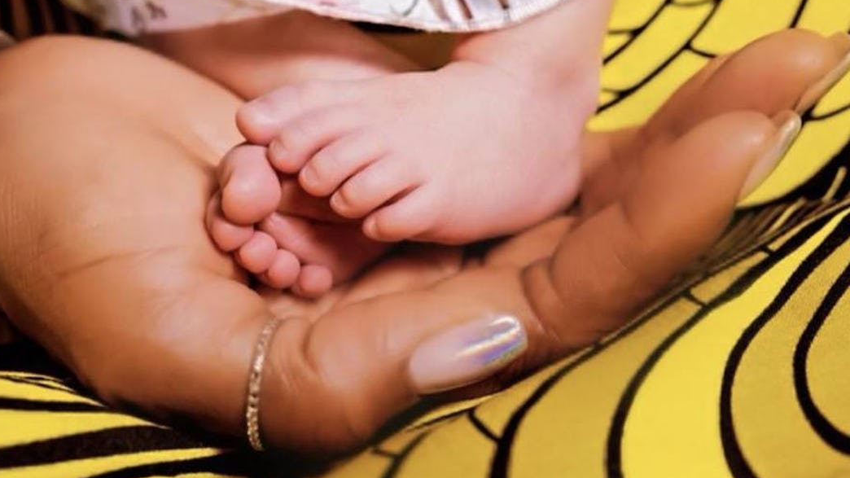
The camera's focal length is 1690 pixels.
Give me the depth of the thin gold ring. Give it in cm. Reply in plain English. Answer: The depth of the thin gold ring is 26.2 cm.
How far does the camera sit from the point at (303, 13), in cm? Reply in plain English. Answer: The distance between the lens and the point at (303, 13) is 31.3 cm.
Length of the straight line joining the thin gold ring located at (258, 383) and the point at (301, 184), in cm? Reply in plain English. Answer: Measured in 3D, the distance from the thin gold ring located at (258, 383) to the point at (301, 184) is 3.3 cm.
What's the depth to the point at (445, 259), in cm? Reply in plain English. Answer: The point at (445, 259) is at a depth of 28.4 cm.
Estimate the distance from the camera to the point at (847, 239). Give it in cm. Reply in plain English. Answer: Measured from the camera, the point at (847, 239) is 26.2 cm away.
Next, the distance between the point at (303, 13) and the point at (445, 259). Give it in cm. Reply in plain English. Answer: In the real scene, the point at (303, 13) and the point at (445, 259) are separated by 5.8 cm, point to point.
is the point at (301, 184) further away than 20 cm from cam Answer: Yes.
